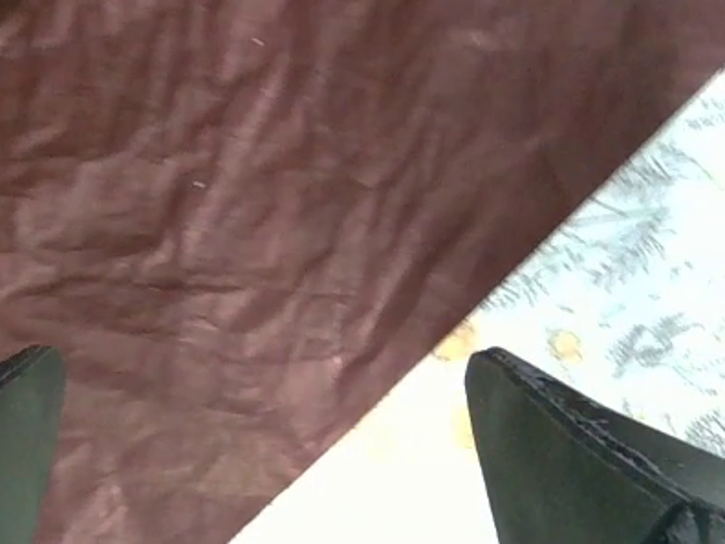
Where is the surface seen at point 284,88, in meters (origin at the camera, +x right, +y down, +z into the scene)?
(-0.035, -0.082, 0.351)

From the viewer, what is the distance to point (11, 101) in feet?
1.248

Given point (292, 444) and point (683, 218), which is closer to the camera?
point (683, 218)

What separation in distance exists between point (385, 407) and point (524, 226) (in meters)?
0.097

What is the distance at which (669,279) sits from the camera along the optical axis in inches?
12.60

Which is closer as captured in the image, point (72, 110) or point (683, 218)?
point (683, 218)

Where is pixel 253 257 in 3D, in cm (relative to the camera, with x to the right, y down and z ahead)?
(-5.0, -0.7, 35.8)

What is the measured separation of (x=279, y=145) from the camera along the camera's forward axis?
0.353 meters

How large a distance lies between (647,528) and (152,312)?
314 mm

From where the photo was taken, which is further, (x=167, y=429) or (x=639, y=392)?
(x=167, y=429)

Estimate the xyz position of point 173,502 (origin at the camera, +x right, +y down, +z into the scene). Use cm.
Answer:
(-9.1, 11.1, 37.2)

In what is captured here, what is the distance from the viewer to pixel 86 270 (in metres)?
0.376

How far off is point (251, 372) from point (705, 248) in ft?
0.635

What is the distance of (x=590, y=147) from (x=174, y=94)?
0.602 feet

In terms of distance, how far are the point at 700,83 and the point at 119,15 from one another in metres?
0.253

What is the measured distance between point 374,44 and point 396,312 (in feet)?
0.377

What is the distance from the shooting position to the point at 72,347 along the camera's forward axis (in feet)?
1.247

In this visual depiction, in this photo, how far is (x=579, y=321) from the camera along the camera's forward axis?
328 mm

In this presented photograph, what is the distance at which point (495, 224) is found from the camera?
0.334 meters

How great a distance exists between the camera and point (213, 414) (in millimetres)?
366

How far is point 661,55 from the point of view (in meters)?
0.317
